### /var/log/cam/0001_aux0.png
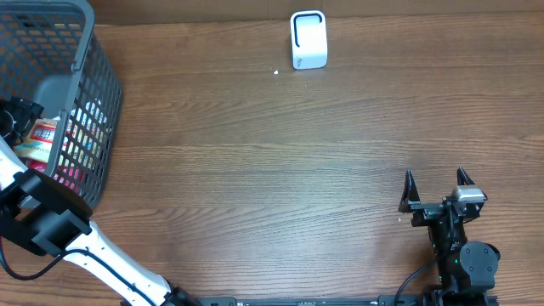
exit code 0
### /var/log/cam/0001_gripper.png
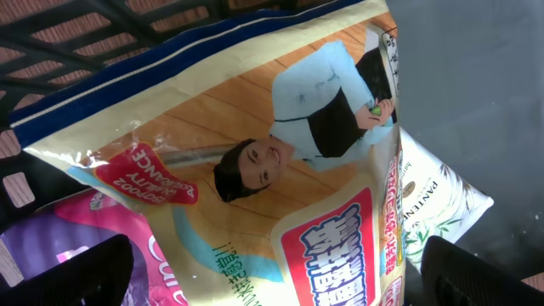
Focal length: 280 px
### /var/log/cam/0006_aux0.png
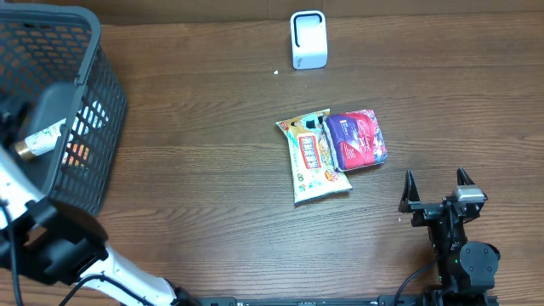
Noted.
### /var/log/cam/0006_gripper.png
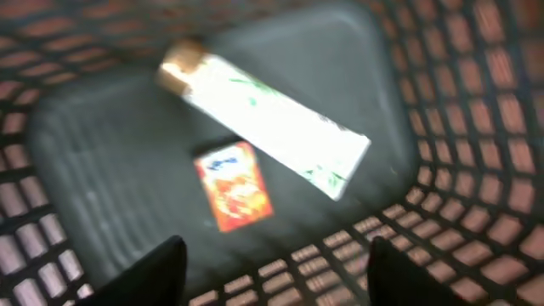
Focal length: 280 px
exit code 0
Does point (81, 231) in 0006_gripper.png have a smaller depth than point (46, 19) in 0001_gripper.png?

No.

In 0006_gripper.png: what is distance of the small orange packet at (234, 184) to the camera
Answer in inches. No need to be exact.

10

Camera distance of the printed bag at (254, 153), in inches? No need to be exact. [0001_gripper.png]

3

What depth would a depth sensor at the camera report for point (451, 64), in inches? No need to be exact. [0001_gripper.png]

7

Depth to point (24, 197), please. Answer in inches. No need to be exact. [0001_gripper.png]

6

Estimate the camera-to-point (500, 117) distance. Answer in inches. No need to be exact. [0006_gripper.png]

9

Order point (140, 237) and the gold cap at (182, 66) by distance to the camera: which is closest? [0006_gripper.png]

gold cap at (182, 66)

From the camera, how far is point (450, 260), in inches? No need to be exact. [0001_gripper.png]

3

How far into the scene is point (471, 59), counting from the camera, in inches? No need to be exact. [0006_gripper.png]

9

